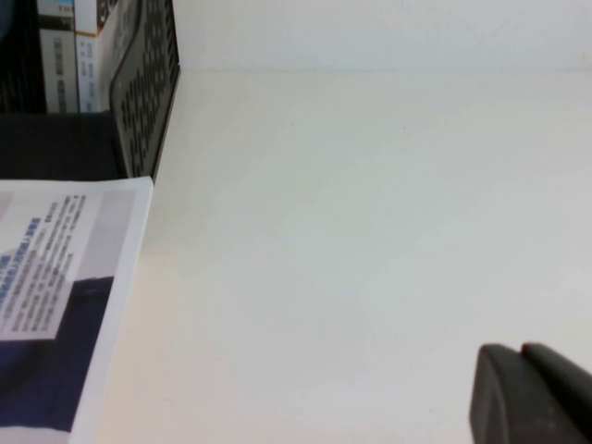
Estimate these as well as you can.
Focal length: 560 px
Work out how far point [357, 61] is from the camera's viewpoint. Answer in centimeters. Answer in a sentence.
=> The depth is 59.2 centimeters.
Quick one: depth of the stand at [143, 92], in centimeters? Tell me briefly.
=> 40.4 centimeters or so.
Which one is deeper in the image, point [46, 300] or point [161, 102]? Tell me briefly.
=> Point [161, 102].
